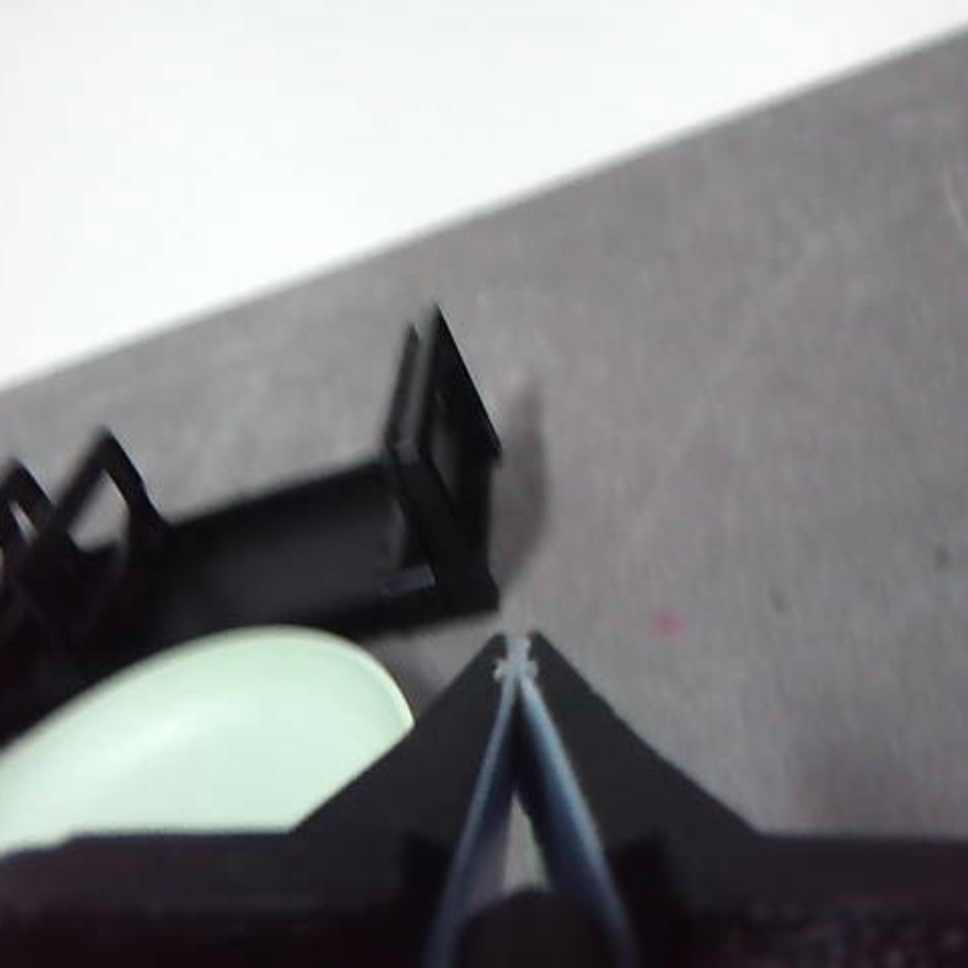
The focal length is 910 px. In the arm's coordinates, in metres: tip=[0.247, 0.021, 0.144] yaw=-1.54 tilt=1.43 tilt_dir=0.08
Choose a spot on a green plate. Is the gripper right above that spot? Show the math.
Green plate: pixel (178, 759)
Where the gripper would land: below the picture
Gap right in the picture ≈ -0.176 m
Gap up in the picture ≈ 0.146 m
Picture right, in the arm's axes = (cos(yaw), sin(yaw)) = (cos(-1.54), sin(-1.54)) = (0.031, -1.000)
Picture up, in the arm's axes = (-sin(yaw), cos(yaw)) = (1.000, 0.031)
Move = gap right * picture right + gap up * picture up = -0.176 * (0.031, -1.000) + 0.146 * (1.000, 0.031) = (0.141, 0.181) m
Goal = tip + move = (0.247, 0.021) + (0.141, 0.181) = (0.388, 0.202) m
Distance to move = sqrt(0.141^2 + 0.181^2) = 0.229 m
Lined up (within 0.02 m)? 0.229 >= 0.02, so no
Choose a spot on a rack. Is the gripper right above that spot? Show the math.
Rack: pixel (442, 472)
Where the gripper would land: below the picture
Gap right in the picture ≈ -0.050 m
Gap up in the picture ≈ 0.196 m
Picture right, in the arm's axes = (cos(yaw), sin(yaw)) = (cos(-1.54), sin(-1.54)) = (0.031, -1.000)
Picture up, in the arm's axes = (-sin(yaw), cos(yaw)) = (1.000, 0.031)
Move = gap right * picture right + gap up * picture up = -0.050 * (0.031, -1.000) + 0.196 * (1.000, 0.031) = (0.194, 0.056) m
Goal = tip + move = (0.247, 0.021) + (0.194, 0.056) = (0.441, 0.077) m
Distance to move = sqrt(0.194^2 + 0.056^2) = 0.202 m
Lined up (within 0.02 m)? 0.202 >= 0.02, so no
